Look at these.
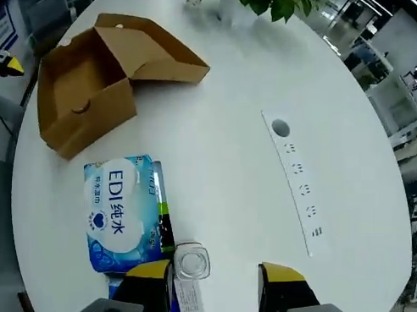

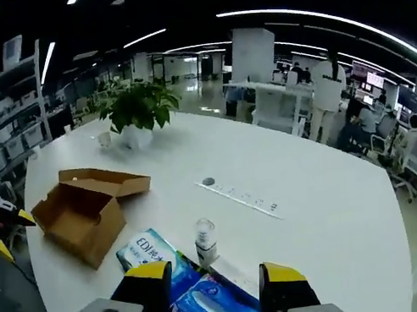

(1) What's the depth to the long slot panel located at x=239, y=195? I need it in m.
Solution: About 0.485m.
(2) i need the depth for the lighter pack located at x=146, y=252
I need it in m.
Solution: Its depth is about 0.263m.
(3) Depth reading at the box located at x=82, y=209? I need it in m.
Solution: The box located at x=82, y=209 sits about 0.440m away.
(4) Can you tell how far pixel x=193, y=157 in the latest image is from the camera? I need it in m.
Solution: It's roughly 0.699m from the lens.
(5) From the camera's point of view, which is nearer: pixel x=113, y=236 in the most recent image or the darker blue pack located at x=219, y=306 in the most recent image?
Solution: The darker blue pack located at x=219, y=306 in the most recent image is closer.
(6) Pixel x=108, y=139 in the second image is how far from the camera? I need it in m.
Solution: The camera is 0.826m from pixel x=108, y=139 in the second image.
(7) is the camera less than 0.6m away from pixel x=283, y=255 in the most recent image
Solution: yep
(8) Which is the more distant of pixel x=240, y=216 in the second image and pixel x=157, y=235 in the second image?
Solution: Pixel x=240, y=216 in the second image.
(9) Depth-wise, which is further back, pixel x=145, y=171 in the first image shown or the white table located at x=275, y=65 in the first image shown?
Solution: The white table located at x=275, y=65 in the first image shown lies farther out.
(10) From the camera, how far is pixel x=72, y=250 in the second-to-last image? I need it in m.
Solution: Close to 0.192m.
